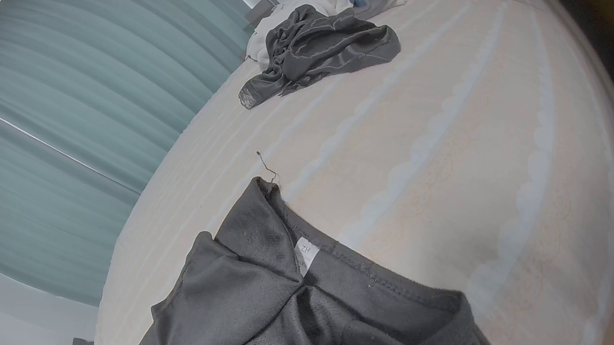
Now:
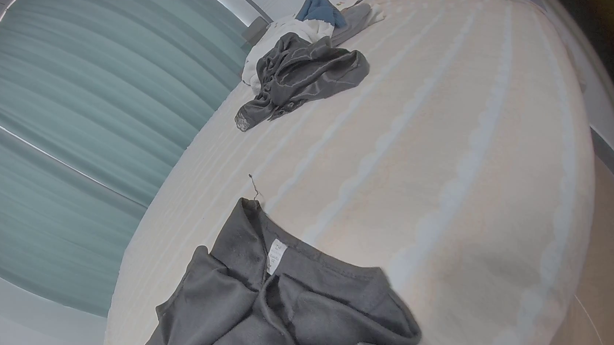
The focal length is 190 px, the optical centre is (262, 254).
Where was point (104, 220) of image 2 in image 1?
[97, 207]
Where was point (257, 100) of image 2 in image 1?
[266, 74]
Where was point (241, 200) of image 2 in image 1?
[256, 179]
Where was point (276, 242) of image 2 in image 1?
[303, 241]
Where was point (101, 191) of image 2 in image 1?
[93, 178]
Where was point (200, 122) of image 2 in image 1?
[198, 106]
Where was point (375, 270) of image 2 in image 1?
[453, 295]
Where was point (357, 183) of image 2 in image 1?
[414, 171]
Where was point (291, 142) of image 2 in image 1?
[312, 117]
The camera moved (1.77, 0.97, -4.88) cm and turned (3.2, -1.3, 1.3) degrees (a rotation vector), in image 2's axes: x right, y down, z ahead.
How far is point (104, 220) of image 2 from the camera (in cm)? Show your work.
Same point in image 1: (97, 207)
Lens distortion: too large to triangulate
Depth by eye ≈ 141.1 cm
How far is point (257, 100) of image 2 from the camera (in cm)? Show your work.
Same point in image 1: (266, 74)
Lens distortion: too large to triangulate
Depth by eye ≈ 34.9 cm
